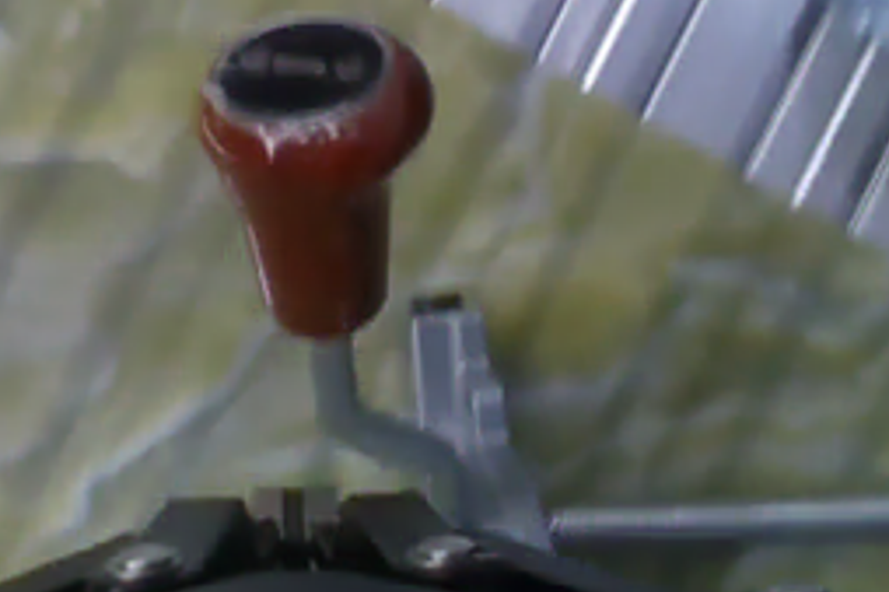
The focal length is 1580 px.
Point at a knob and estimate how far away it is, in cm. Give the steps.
Pixel: (320, 89)
Endpoints: (203, 148), (386, 195)
Span in pixels = √((386 - 203)² + (195 - 148)²) = 189 px
Actual span ≈ 3.7 cm
Depth = focal length × actual span / span in pixels = 1580 × 3.7 / 189 = 30.9 cm
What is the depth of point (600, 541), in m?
0.512
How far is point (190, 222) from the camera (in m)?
0.503
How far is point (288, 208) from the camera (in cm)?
30.4
